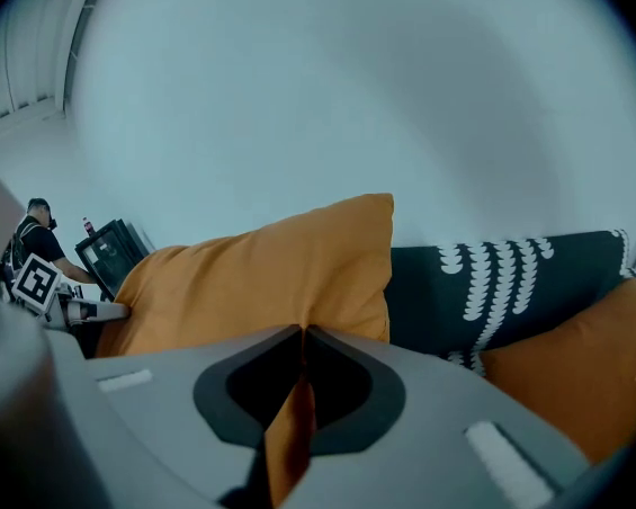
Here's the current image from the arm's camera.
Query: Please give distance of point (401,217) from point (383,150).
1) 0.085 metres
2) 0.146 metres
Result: 2) 0.146 metres
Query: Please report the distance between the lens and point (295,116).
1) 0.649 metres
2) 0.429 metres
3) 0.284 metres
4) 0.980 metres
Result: 3) 0.284 metres
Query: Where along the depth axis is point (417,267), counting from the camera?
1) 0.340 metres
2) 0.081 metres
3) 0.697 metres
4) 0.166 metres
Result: 1) 0.340 metres
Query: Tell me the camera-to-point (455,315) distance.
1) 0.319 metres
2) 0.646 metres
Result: 1) 0.319 metres
